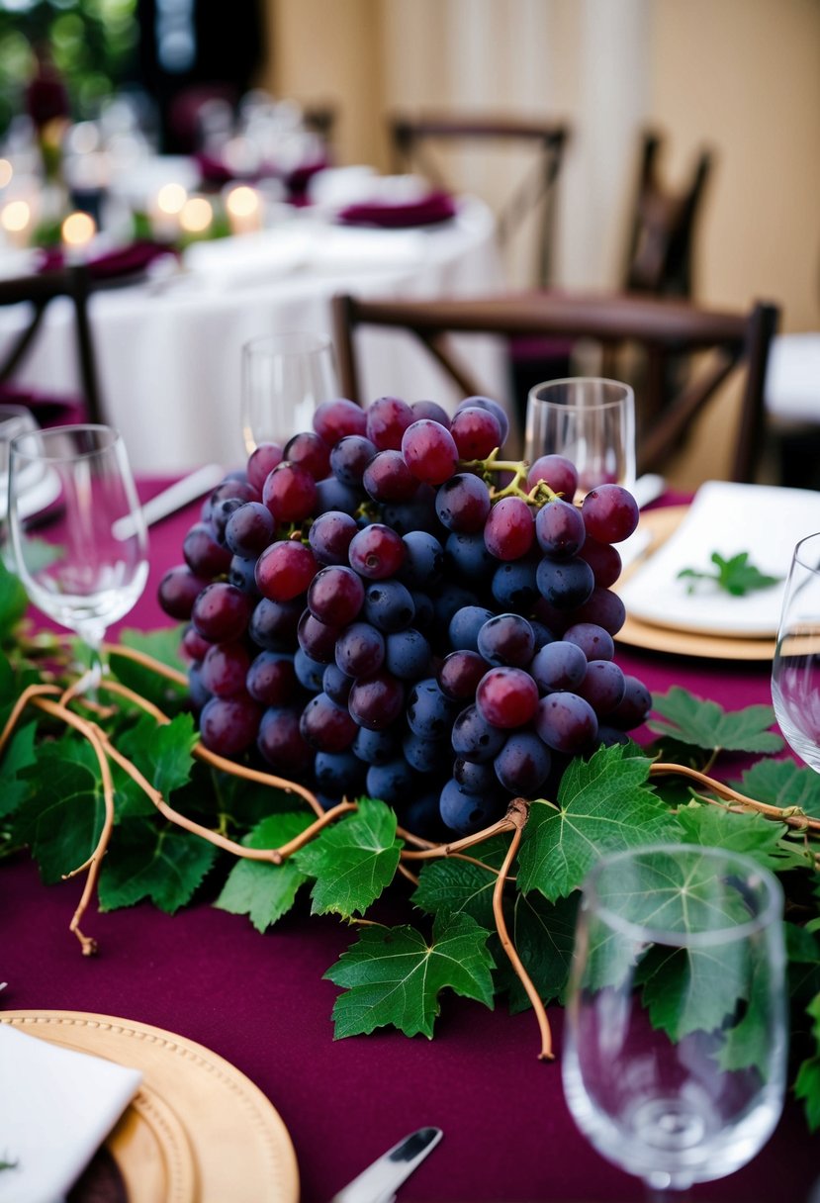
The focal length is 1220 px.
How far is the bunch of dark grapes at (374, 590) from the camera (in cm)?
68.0
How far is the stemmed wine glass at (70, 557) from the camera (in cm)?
94.5
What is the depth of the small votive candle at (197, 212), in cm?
268.8
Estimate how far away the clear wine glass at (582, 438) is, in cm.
104.5
